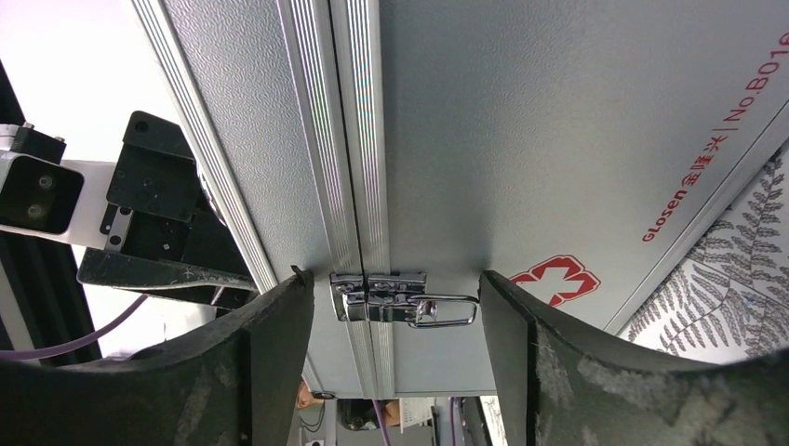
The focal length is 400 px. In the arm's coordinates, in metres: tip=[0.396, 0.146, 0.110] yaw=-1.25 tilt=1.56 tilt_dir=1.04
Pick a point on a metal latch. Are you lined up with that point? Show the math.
Metal latch: at (384, 297)
Where the gripper would land if it went straight down: (396, 277)
Offset right in the picture ≈ -0.003 m
Offset up in the picture ≈ -0.008 m
Picture right, in the arm's axes = (cos(yaw), sin(yaw)) = (cos(-1.25), sin(-1.25)) = (0.315, -0.949)
Picture up, in the arm's axes = (-sin(yaw), cos(yaw)) = (0.949, 0.315)
Move = offset right × picture right + offset up × picture up = -0.003 × (0.315, -0.949) + (-0.008) × (0.949, 0.315) = (-0.009, 0.000) m
New position = tip + move = (0.396, 0.146) + (-0.009, 0.000) = (0.387, 0.146) m
Distance to move = √((-0.009)² + 0.000²) = 0.009 m
Lined up (within 0.02 m)? 0.009 < 0.02, so yes
